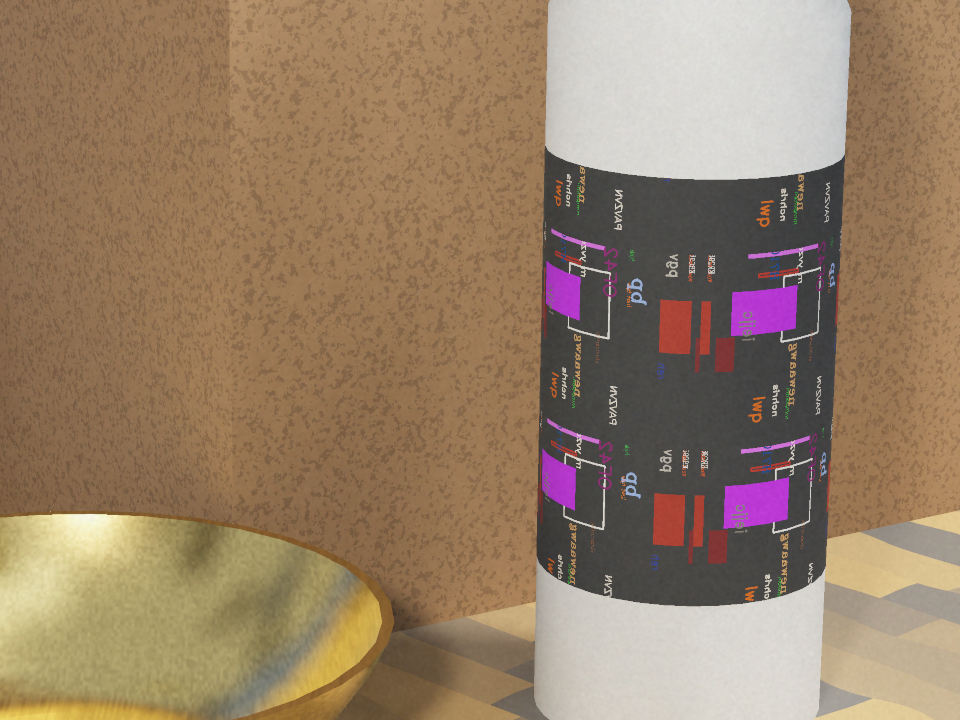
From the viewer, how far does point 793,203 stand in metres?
0.78

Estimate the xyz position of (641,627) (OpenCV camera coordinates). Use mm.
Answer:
(41, 68, 805)

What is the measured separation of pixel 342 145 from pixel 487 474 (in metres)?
0.11

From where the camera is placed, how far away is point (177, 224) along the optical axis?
2.814 feet

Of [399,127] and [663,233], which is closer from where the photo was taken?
[663,233]

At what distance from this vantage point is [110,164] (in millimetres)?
887

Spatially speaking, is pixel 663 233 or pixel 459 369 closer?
pixel 663 233

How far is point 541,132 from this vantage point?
0.88m

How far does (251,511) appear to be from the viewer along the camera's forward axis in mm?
857

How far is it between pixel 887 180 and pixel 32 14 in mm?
259

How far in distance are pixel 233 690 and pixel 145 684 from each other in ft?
0.09

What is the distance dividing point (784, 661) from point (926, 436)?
0.631 ft

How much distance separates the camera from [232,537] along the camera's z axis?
0.84 m

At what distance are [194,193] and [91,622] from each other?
117mm

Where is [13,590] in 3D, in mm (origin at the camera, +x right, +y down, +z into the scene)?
(-124, 61, 846)

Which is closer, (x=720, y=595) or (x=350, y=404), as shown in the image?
(x=720, y=595)

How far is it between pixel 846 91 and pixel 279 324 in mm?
165

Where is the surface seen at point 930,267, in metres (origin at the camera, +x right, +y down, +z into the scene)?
(0.138, -0.028, 0.974)

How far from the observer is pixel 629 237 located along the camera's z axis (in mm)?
780

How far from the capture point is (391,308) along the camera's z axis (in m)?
0.87

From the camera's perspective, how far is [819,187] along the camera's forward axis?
786 millimetres
